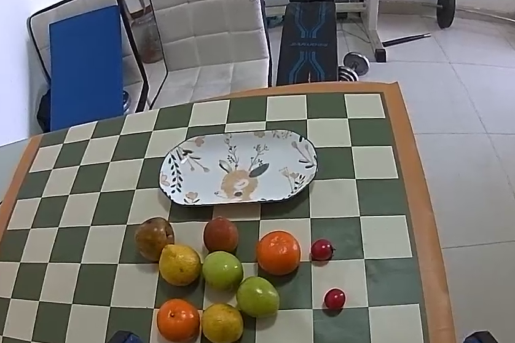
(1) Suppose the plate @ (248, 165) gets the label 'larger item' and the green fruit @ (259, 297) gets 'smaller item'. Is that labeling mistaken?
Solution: No
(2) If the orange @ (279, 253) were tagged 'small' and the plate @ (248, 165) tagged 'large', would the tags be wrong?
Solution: No
